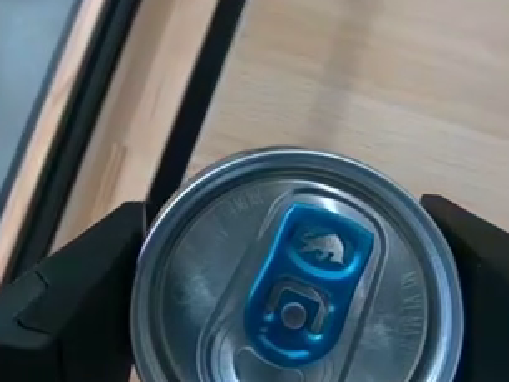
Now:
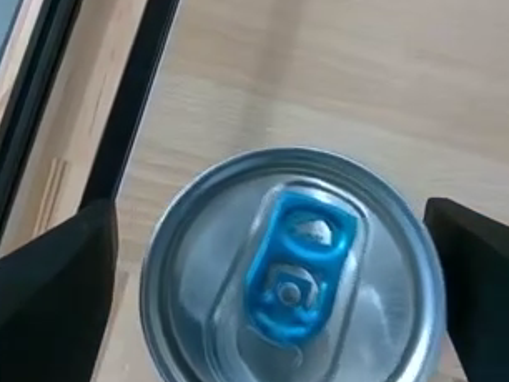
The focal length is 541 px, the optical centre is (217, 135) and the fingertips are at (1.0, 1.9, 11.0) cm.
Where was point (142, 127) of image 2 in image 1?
[210, 115]
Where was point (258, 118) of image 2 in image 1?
[330, 110]
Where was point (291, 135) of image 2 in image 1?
[361, 128]
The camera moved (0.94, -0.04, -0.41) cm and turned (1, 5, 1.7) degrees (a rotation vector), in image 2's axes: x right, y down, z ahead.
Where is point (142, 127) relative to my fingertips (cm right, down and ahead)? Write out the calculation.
Match in image 1: (210, 115)
Lens distortion: small
With the camera's turn undone = (210, 115) rotated by (-1, -5, -1.7) degrees = (162, 125)
Shift in x = 162 - 142 = 20 px
Pixels from centre = 162 - 217 = -55 px
Depth = (focal length · move right - pixels from centre · move ahead) / shift = (541 · 0.94 - (-55) · (-0.41)) / 20 = (508.54 - 22.55) / 20 = 485.99 / 20 = 24.3 cm
Right of the camera = (x - centre x) · depth / focal length = (142 - 217) · 24.3 / 541 = -3.4 cm
Down from the camera = (y - centre y) · depth / focal length = (127 - 135) · 24.3 / 541 = -0.4 cm
Offset = (right, down, depth) - fingertips = (-3.4, -0.4, 24.3) - (1.0, 1.9, 11.0) = (-4.4, -2.3, 13.3) cm
Is that point where the fingertips would close? no
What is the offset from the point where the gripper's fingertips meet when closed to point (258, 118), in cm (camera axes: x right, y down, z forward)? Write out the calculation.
Match in image 1: (330, 110)
Lens distortion: small
With the camera's turn undone = (330, 110) rotated by (-1, -5, -1.7) degrees = (281, 117)
Shift in x = 281 - 258 = 23 px
Pixels from centre = 281 - 217 = 64 px
Depth = (focal length · move right - pixels from centre · move ahead) / shift = (541 · 0.94 - 64 · (-0.41)) / 23 = (508.54 - (-26.24)) / 23 = 534.78 / 23 = 23.3 cm
Right of the camera = (x - centre x) · depth / focal length = (258 - 217) · 23.3 / 541 = 1.8 cm
Down from the camera = (y - centre y) · depth / focal length = (118 - 135) · 23.3 / 541 = -0.7 cm
Offset = (right, down, depth) - fingertips = (1.8, -0.7, 23.3) - (1.0, 1.9, 11.0) = (0.8, -2.6, 12.3) cm
Is that point where the fingertips would close? no
